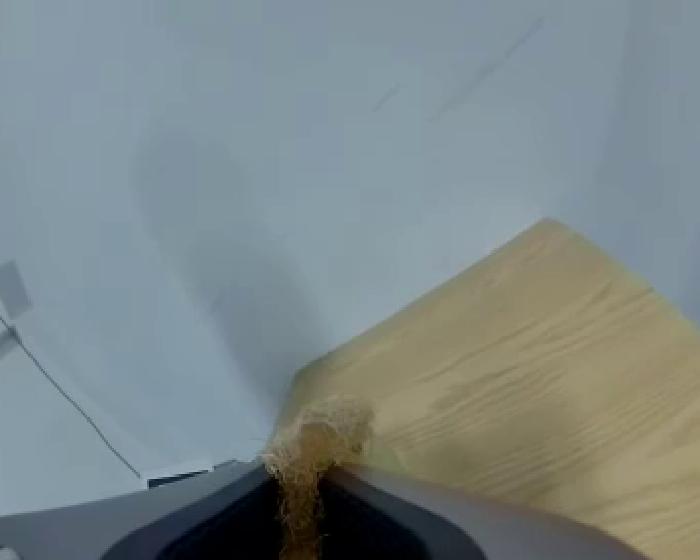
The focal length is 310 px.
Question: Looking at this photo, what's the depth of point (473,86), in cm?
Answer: approx. 41.0 centimetres

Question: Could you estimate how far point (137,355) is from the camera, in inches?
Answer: approx. 28.7 inches

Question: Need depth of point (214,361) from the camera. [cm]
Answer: approx. 69.7 centimetres

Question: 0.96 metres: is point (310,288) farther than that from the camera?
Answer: no

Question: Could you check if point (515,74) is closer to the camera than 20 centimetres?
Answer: no

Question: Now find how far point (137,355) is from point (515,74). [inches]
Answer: approx. 41.4 inches

